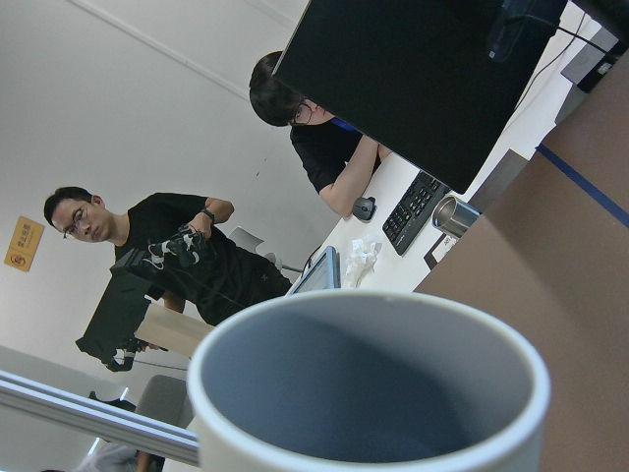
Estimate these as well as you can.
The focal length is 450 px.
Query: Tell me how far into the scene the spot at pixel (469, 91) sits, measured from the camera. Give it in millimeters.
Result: 612 millimeters
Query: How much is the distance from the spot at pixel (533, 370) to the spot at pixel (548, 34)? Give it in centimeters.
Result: 66.0 centimeters
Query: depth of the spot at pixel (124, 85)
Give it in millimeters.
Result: 2330 millimeters
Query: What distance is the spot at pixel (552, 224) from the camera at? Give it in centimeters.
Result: 52.1 centimeters
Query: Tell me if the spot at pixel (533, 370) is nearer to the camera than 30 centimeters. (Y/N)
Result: Y
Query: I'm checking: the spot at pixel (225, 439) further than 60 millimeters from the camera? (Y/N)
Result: Y
